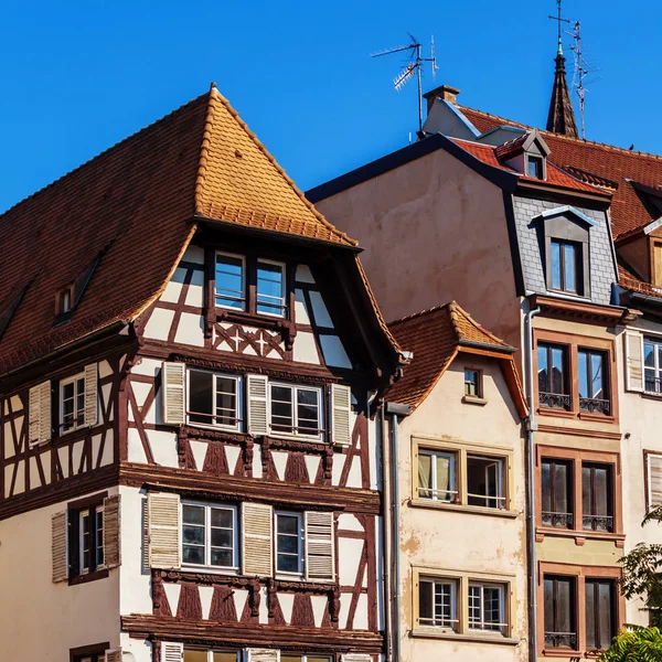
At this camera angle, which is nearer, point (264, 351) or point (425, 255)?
point (264, 351)

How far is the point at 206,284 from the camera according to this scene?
39750 millimetres

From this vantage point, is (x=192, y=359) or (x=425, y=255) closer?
(x=192, y=359)

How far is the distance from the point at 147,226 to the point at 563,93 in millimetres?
37161

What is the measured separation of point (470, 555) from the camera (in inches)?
1684

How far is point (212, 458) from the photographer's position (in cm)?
3912

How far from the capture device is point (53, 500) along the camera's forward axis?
3978 centimetres

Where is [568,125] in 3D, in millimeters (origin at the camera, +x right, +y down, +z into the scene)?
(9032, -7817, 74062)

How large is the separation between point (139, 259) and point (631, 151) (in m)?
21.2

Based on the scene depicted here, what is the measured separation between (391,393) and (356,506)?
3.61m

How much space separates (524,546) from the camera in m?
43.9

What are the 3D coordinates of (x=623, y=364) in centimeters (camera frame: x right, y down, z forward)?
(710, 82, 4728)

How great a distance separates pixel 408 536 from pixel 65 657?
315 inches

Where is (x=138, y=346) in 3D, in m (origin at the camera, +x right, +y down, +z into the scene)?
(-3.79, 0.31, 38.34)

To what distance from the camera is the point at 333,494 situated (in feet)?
133

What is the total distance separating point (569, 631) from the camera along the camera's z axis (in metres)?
44.5

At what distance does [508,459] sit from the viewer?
145ft

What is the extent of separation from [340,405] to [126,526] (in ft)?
19.5

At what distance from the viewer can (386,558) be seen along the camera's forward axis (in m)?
41.2

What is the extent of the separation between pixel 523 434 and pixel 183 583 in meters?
10.2

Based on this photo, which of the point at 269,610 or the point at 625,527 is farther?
the point at 625,527
